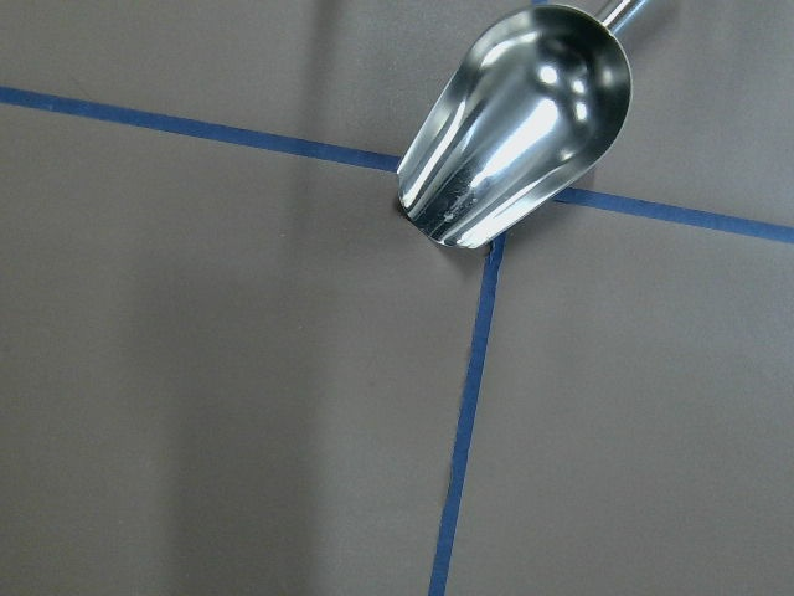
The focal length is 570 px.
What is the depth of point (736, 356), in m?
0.370
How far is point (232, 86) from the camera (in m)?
0.362
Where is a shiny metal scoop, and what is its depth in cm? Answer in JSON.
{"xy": [534, 106], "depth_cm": 34.0}
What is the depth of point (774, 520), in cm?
37.1
